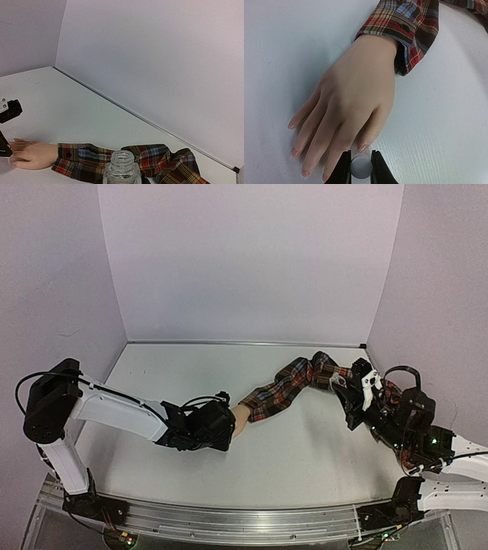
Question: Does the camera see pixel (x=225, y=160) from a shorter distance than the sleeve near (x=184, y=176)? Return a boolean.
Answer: false

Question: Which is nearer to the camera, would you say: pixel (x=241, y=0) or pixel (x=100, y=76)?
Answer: Should be pixel (x=241, y=0).

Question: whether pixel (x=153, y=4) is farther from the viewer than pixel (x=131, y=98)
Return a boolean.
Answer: false

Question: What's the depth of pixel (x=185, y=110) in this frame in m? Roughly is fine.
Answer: Pixel (x=185, y=110) sits about 0.63 metres away.

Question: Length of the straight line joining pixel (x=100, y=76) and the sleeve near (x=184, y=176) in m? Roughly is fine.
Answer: 0.60 metres or so.

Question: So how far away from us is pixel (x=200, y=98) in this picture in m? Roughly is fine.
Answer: I'd estimate 0.59 metres.

